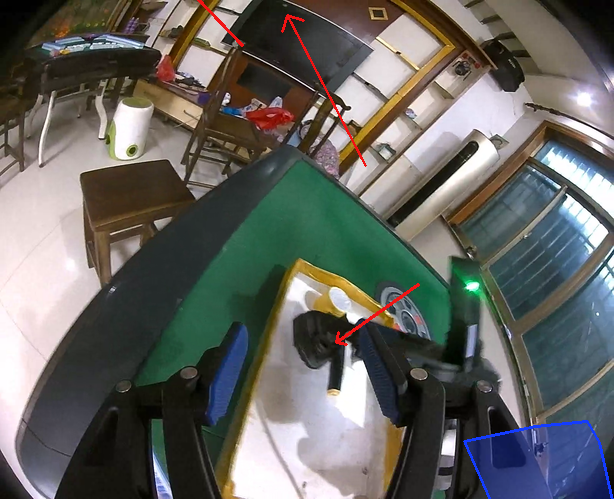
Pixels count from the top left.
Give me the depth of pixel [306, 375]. 24 centimetres
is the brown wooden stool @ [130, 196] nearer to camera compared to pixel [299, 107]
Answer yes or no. Yes
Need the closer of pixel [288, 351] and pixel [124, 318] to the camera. Pixel [124, 318]
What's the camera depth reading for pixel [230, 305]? 24 centimetres
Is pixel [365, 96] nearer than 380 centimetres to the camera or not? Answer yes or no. Yes
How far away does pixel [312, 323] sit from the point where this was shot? 27 centimetres
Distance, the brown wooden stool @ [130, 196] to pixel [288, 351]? 63 centimetres
